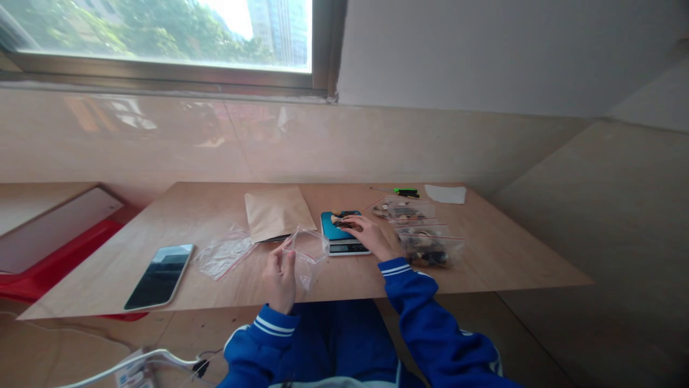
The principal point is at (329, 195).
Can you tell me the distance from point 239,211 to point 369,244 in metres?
0.44

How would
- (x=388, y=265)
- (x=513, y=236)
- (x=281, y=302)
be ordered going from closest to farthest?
(x=281, y=302)
(x=388, y=265)
(x=513, y=236)

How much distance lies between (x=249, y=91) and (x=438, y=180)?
810 mm

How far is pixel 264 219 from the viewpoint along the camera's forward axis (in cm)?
48.8

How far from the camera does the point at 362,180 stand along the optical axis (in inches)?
28.57

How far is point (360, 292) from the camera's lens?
1.230 feet

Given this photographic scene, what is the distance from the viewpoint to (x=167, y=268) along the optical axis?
1.260ft

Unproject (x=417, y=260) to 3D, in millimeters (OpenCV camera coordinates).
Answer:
(220, 215, 428)

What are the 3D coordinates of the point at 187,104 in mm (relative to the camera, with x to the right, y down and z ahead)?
(-1961, -1684, 2388)

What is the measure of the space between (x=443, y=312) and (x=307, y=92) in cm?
69.9

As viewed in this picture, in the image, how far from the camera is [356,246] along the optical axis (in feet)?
1.51

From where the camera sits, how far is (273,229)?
46.2 cm

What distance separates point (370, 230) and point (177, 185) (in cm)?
74.2

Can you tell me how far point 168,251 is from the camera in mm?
419

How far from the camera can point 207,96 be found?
0.46 meters

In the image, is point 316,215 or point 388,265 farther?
point 316,215

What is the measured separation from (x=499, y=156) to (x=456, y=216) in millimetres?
387

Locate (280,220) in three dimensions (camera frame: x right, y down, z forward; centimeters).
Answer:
(-13.9, 9.5, 48.9)

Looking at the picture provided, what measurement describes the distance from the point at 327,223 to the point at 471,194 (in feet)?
2.09

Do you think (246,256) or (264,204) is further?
(264,204)

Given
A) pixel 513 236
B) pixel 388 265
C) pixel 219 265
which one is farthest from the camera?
pixel 513 236

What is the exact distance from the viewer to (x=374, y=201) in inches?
25.43

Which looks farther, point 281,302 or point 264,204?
point 264,204
